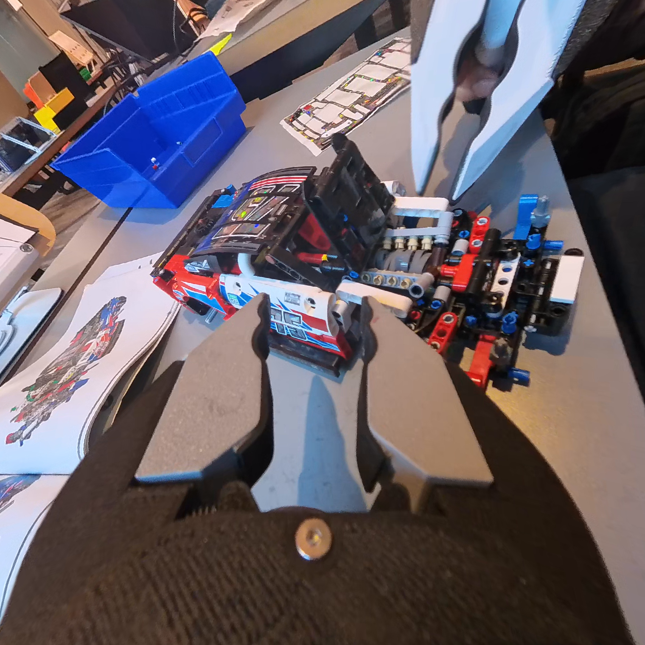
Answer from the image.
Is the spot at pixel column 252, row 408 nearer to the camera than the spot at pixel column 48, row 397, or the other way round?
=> the spot at pixel column 252, row 408
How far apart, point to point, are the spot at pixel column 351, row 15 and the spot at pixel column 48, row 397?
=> roughly 62.3 centimeters
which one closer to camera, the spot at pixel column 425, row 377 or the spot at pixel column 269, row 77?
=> the spot at pixel column 425, row 377
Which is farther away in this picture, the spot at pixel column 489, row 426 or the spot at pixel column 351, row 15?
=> the spot at pixel column 351, row 15
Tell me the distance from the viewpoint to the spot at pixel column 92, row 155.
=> roughly 40.5 centimeters
